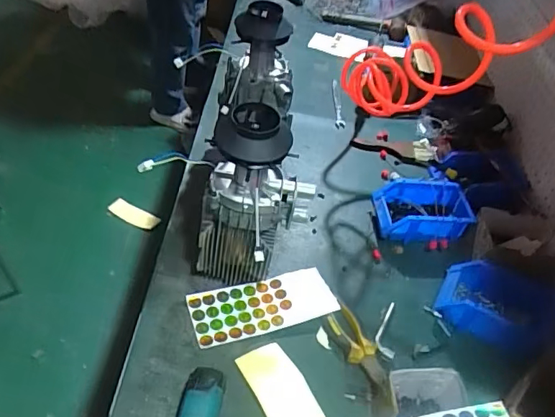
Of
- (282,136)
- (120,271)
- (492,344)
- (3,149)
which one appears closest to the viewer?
(282,136)

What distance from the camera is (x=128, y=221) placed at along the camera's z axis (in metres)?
1.836

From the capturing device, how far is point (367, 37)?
1.576 meters

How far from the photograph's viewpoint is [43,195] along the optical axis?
1.806m

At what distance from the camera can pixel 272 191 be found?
0.763 m

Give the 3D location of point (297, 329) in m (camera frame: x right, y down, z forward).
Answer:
(0.033, 0.203, 0.846)

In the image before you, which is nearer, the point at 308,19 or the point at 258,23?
the point at 258,23

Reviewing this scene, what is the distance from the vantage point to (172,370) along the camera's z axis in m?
0.771

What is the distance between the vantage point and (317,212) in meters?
1.075

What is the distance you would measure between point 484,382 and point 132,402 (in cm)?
57.8

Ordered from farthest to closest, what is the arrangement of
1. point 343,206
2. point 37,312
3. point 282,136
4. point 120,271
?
point 120,271 > point 37,312 > point 343,206 > point 282,136

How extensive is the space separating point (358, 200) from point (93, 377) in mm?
932

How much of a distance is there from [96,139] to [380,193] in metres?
1.246

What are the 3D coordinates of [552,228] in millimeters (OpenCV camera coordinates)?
(544, 41, 1000)

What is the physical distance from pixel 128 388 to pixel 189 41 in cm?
137.4

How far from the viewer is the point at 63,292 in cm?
162.2

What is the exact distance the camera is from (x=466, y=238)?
1013mm

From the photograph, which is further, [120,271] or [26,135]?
[26,135]

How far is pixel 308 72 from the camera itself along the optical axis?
1.478 metres

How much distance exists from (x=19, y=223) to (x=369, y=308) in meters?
1.417

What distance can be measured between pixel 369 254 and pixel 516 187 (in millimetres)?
383

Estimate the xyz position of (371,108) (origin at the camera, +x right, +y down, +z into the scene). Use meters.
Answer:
(0.197, -0.210, 1.061)

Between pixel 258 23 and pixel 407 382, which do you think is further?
pixel 258 23
